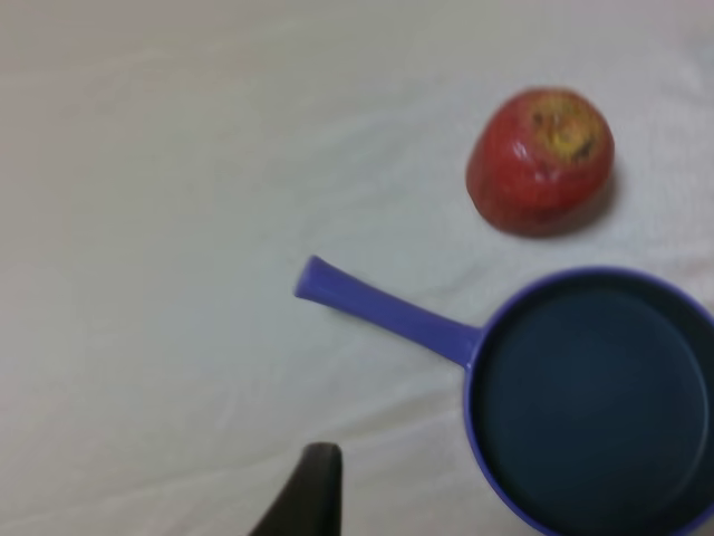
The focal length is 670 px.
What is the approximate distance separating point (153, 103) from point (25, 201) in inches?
3.78

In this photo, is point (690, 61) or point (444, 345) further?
point (690, 61)

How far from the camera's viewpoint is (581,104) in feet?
1.138

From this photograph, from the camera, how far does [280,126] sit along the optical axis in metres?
0.413

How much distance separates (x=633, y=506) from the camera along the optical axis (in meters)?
0.365

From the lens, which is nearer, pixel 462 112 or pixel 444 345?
pixel 444 345

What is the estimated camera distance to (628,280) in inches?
14.37

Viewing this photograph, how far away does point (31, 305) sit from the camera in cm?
39.6

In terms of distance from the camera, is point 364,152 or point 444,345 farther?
point 364,152

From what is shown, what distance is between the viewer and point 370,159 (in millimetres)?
408

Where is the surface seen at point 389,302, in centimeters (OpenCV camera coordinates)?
(1.4, 1.5, 34.6)

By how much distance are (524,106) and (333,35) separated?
0.143 metres

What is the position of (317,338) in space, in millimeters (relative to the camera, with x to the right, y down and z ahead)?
(-26, 38, 387)

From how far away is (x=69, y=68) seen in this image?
424 mm

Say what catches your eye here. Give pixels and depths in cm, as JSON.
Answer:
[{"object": "pan", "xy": [591, 414], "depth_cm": 37.3}, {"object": "apple", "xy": [541, 162], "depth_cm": 33.6}]

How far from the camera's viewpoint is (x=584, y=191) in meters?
0.342

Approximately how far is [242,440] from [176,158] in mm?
172

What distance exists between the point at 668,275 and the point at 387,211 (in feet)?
0.543
